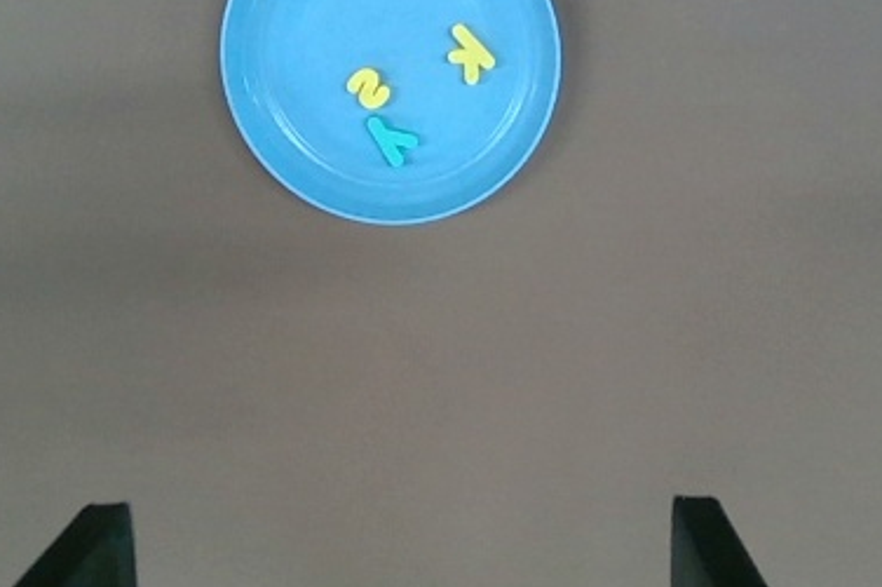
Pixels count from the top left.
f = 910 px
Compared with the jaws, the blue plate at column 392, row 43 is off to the left.
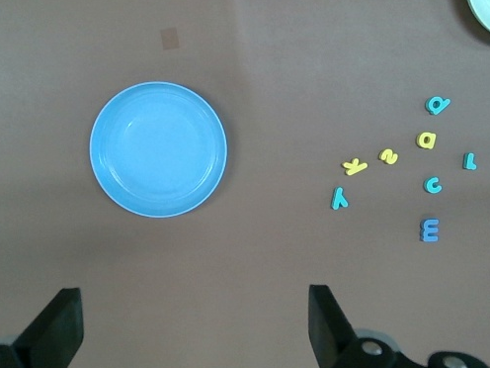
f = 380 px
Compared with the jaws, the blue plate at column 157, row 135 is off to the left.
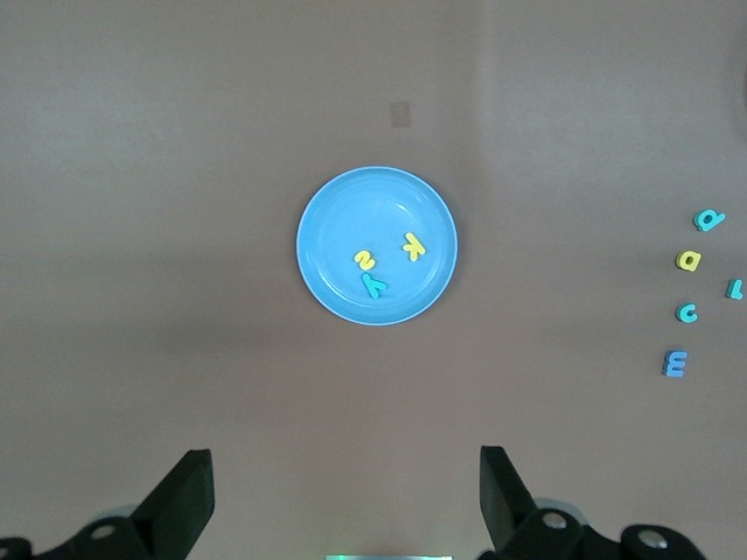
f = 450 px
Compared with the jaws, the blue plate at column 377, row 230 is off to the right.
